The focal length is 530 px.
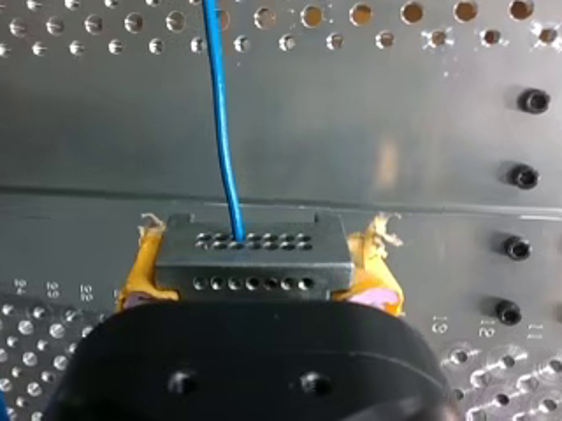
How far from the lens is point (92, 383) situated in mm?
71

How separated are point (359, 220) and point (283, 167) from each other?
41mm

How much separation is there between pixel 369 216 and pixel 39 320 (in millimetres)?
191

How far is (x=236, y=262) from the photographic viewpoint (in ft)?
0.369

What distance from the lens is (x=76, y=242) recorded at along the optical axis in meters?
0.272

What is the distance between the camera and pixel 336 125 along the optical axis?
0.760ft

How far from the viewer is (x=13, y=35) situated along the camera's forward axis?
0.825ft

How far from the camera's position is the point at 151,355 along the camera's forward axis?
0.076m

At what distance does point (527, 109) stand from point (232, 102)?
12.1 centimetres

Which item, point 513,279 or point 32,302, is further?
point 32,302

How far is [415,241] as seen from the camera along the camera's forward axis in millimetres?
236

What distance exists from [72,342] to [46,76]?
142 millimetres

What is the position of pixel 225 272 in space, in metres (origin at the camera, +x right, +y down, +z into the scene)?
(-0.012, 0.013, 0.112)

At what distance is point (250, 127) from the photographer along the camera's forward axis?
0.239m

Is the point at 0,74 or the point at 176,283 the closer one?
the point at 176,283

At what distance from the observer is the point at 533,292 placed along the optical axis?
9.10 inches

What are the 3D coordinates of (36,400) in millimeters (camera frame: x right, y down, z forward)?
(-144, 112, 302)

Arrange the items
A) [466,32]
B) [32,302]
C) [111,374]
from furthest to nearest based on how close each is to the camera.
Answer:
[32,302], [466,32], [111,374]

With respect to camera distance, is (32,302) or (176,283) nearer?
(176,283)

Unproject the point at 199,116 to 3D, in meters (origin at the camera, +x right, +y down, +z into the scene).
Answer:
(-0.038, -0.043, 0.243)

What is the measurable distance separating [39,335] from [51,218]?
0.071 m

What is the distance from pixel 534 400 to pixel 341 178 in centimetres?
13.3

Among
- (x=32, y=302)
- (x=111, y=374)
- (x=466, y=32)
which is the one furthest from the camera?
(x=32, y=302)
